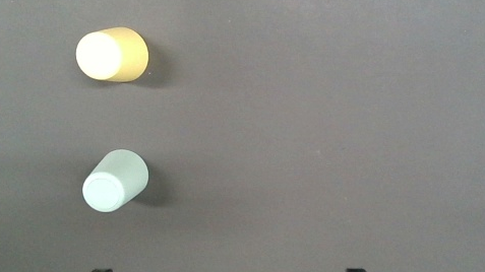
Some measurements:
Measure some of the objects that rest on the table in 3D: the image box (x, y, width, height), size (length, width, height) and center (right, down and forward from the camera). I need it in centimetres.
- yellow cylinder: [76, 27, 72, 55], [6.7, 6.6, 8.4], [-16.2, -10.8, 51.5] cm

